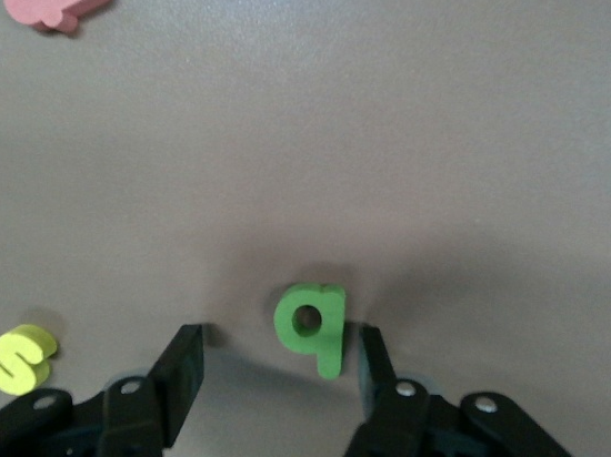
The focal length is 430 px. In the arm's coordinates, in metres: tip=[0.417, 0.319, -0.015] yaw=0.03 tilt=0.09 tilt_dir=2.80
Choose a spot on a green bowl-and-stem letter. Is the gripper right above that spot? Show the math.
Green bowl-and-stem letter: pixel (312, 326)
Spot straight below the gripper: (283, 348)
Gap right in the picture ~ 0.011 m
Gap up in the picture ~ 0.012 m
Picture right, in the arm's axes = (cos(yaw), sin(yaw)) = (cos(0.03), sin(0.03)) = (1.000, 0.030)
Picture up, in the arm's axes = (-sin(yaw), cos(yaw)) = (-0.030, 1.000)
Move = gap right * picture right + gap up * picture up = 0.011 * (1.000, 0.030) + 0.012 * (-0.030, 1.000) = (0.011, 0.012) m
New position = tip + move = (0.417, 0.319) + (0.011, 0.012) = (0.428, 0.331) m
Length of the move = sqrt(0.011**2 + 0.012**2) = 0.016 m
Lined up (within 0.02 m)? 0.016 < 0.02, so yes
